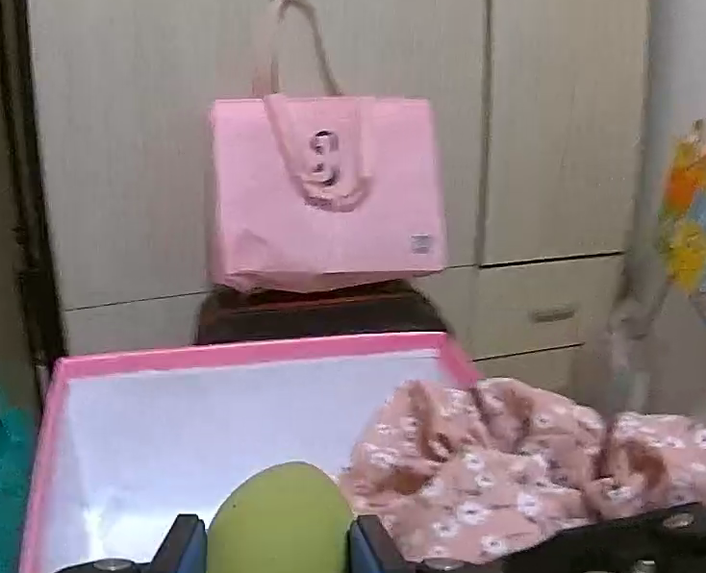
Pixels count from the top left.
- How much distance separates the camera from the spot at (x=604, y=310)?
- That's 139.5 centimeters.
- How much distance separates the camera from the spot at (x=653, y=560)?
- That's 13.6 centimeters.
- How much distance separates the camera from the spot at (x=549, y=525)?
- That's 15.8 centimeters.
- How much distance separates the camera from the spot at (x=155, y=310)?
- That's 108.7 centimeters.
- How much distance separates the camera from the spot at (x=684, y=80)?
- That's 116.6 centimeters.
- How much distance separates the camera from the spot at (x=571, y=87)?
- That's 119.0 centimeters.
- Let me know the depth of the spot at (x=378, y=219).
- It's 100.2 centimeters away.
- how far is it the spot at (x=684, y=80) to the spot at (x=604, y=310)
- I'd say 48.6 centimeters.
